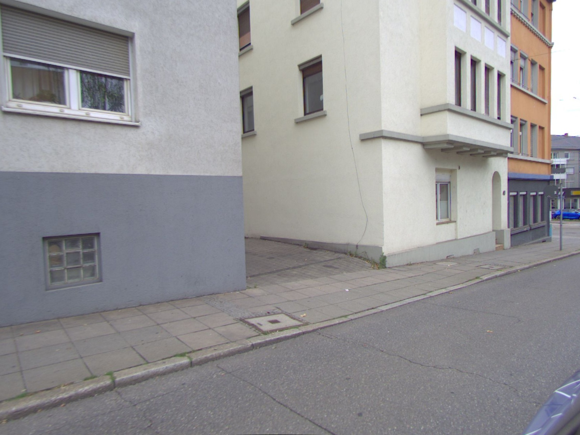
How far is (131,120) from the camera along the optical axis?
5.56 metres

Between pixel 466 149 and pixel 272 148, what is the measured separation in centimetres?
699

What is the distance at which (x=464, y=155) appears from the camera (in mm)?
13574

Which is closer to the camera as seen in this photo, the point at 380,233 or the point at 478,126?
the point at 380,233

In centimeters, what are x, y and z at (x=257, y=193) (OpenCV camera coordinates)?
(-131, -92, 1453)

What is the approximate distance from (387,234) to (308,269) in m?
2.77

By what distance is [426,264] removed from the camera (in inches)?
425

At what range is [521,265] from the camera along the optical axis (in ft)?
36.5

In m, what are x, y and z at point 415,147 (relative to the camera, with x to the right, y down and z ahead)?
(3.88, -2.08, 11.25)

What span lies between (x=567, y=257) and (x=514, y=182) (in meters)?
4.60

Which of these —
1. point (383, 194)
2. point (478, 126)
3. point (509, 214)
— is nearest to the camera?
point (383, 194)

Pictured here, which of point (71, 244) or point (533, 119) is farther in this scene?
point (533, 119)

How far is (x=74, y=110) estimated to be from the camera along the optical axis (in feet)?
16.6

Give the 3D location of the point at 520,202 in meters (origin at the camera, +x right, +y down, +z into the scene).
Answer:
(11.47, -0.70, 18.36)

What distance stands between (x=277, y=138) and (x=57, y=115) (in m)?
9.22

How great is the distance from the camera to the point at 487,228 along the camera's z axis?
596 inches

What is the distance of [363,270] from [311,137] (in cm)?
497

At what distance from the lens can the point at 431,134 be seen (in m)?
11.3

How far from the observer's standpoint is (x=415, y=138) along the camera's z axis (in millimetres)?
11118

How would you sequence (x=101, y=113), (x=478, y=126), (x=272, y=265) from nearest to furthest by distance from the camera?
(x=101, y=113) < (x=272, y=265) < (x=478, y=126)

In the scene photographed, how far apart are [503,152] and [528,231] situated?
6981mm

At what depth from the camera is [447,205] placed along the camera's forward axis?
13.7 meters

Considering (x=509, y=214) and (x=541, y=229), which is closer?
(x=509, y=214)
